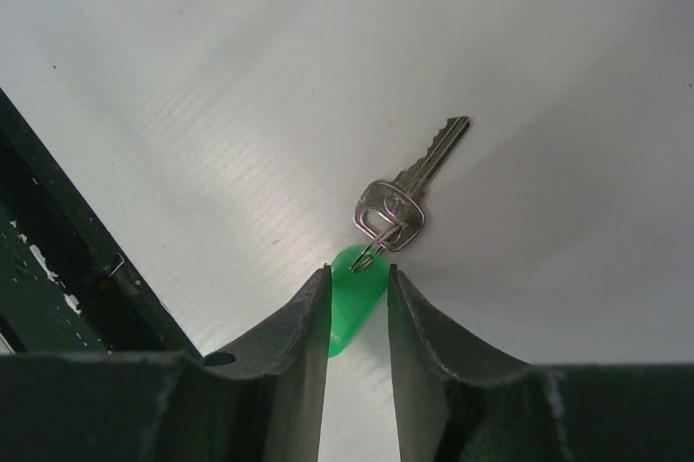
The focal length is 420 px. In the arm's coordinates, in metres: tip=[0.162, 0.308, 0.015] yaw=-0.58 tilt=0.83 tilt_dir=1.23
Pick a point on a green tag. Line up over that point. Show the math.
Green tag: pixel (358, 288)
Where the gripper would land: (358, 278)
Gap right in the image ≈ 0.000 m
Gap up in the image ≈ -0.004 m
Image right, in the arm's axes = (cos(yaw), sin(yaw)) = (cos(-0.58), sin(-0.58)) = (0.836, -0.548)
Image up, in the arm's axes = (-sin(yaw), cos(yaw)) = (0.548, 0.836)
Move = gap right × image right + gap up × image up = 0.000 × (0.836, -0.548) + (-0.004) × (0.548, 0.836) = (-0.002, -0.003) m
Goal = tip + move = (0.162, 0.308) + (-0.002, -0.003) = (0.160, 0.305) m
Length of the move = √((-0.002)² + (-0.003)²) = 0.004 m
Lined up to begin with (within 0.02 m)? 0.004 < 0.02, so yes
